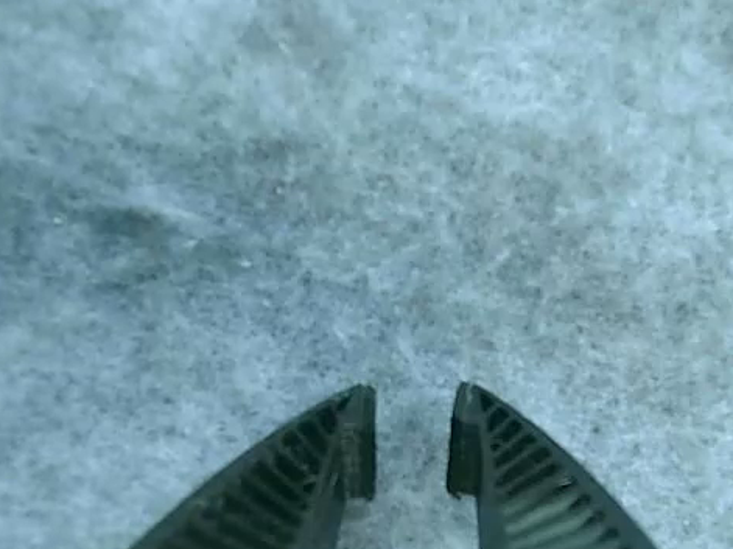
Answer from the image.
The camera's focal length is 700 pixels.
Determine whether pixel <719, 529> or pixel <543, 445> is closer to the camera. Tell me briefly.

Going with pixel <543, 445>.

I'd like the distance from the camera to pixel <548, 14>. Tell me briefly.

Maybe 5.0 inches.

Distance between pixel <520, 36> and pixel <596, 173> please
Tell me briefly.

Approximately 1.1 inches.

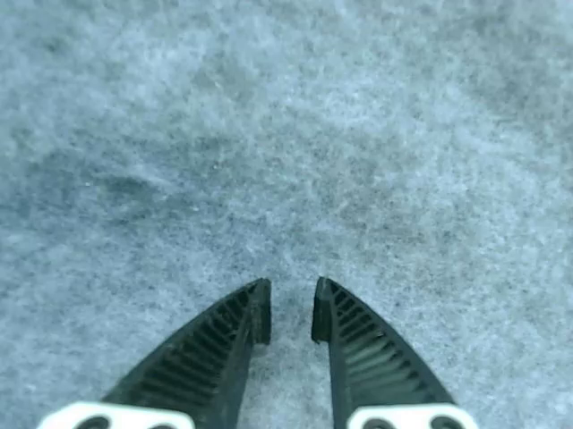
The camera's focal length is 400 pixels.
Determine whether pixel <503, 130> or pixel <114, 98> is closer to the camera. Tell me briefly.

Going with pixel <114, 98>.

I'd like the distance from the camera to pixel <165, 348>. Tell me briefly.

Maybe 3.5 inches.

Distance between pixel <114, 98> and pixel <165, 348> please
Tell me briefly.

Approximately 2.8 inches.

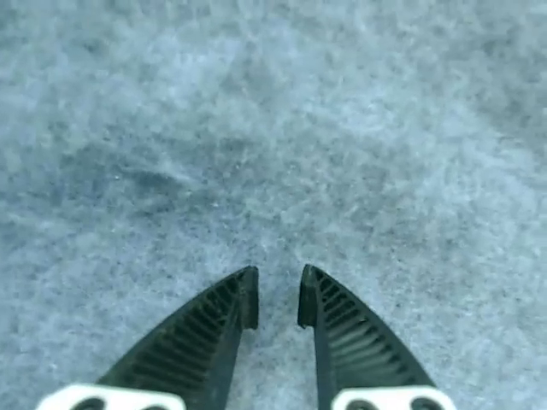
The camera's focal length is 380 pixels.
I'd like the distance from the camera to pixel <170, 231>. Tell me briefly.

Maybe 4.7 inches.

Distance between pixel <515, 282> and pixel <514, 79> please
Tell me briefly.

Approximately 2.9 inches.

